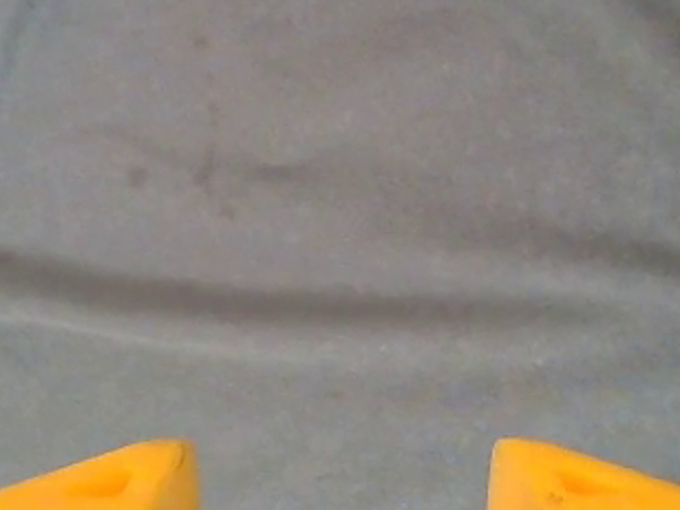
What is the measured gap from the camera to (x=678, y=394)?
0.230m

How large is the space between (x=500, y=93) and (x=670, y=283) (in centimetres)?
6.6

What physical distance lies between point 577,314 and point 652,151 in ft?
0.160

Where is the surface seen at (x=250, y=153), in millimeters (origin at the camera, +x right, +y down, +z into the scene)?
(-28, -32, 266)

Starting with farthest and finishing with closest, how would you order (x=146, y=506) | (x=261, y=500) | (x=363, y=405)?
(x=261, y=500), (x=363, y=405), (x=146, y=506)

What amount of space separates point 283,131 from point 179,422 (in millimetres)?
112

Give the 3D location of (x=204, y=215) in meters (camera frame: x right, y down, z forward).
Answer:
(-0.044, -0.013, 0.279)

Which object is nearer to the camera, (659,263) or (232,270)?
(659,263)

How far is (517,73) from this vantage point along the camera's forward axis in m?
0.225

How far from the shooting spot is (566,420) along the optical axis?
0.804 ft

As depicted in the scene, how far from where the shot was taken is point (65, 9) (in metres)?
0.282

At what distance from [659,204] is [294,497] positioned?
0.497 ft

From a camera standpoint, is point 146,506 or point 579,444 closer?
point 146,506

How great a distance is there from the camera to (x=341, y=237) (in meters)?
0.260

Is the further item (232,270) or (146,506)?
(232,270)

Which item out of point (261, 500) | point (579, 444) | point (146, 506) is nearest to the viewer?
point (146, 506)

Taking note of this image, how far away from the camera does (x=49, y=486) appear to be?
8.1cm

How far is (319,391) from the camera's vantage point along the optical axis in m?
0.278

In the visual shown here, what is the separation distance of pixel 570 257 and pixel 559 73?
0.049 m

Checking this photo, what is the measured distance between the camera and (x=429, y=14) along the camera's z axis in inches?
9.06

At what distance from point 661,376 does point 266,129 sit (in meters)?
0.131

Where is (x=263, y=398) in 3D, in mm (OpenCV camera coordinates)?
(-25, 46, 287)

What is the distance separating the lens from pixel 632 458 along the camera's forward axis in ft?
0.787
